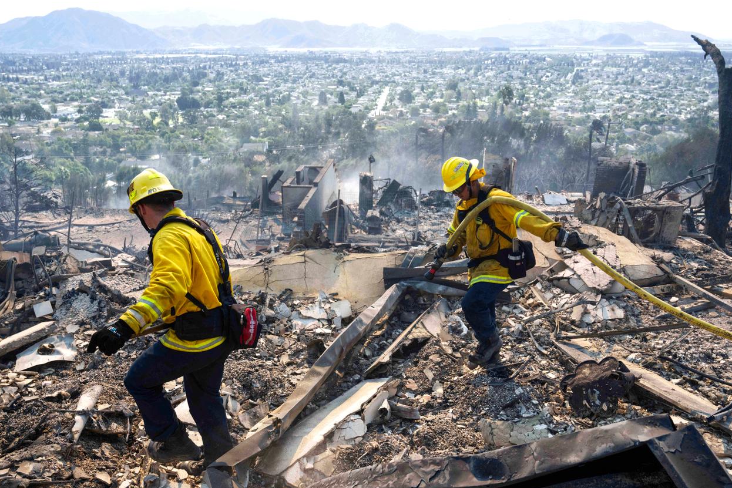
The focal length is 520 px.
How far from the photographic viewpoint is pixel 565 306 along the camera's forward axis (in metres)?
5.21

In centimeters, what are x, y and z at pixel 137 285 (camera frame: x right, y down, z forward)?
(-280, 50, 634)

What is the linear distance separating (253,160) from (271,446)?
3157cm

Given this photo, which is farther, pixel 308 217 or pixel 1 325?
pixel 308 217

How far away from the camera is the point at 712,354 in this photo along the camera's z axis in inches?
169

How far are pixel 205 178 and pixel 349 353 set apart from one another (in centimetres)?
2749

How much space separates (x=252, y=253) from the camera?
41.4 feet

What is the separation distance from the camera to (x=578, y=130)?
4168 cm

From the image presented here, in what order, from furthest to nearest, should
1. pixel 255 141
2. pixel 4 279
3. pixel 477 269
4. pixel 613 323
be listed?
pixel 255 141
pixel 4 279
pixel 613 323
pixel 477 269

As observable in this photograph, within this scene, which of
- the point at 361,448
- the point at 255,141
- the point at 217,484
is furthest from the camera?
the point at 255,141

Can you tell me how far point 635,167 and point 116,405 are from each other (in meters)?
12.2

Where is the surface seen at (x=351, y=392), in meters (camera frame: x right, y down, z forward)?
(-0.11, 1.16, 4.07)

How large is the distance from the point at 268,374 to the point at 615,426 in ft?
9.69

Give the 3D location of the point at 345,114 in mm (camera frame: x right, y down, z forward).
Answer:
(-1708, -10746, 43874)

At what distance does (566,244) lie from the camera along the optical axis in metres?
3.52

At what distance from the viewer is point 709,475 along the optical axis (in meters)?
1.72

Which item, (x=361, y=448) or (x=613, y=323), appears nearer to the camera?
(x=361, y=448)

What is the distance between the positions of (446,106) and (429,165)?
26.5m

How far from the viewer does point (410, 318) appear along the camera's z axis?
5.34 meters

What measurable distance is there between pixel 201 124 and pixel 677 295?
5076 cm

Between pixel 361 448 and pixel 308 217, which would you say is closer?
pixel 361 448

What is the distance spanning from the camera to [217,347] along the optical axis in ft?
9.92

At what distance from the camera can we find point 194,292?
288 centimetres
